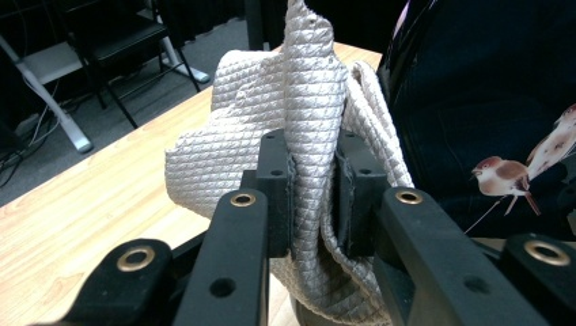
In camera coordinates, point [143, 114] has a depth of 1.63 meters.
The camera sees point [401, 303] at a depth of 0.07 meters.
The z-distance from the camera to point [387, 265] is 0.08 meters.
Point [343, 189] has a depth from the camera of 0.09 meters.
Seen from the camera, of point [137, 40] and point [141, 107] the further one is point [141, 107].
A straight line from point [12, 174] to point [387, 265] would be 1.90 meters long.
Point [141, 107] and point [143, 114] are 0.07 meters apart.
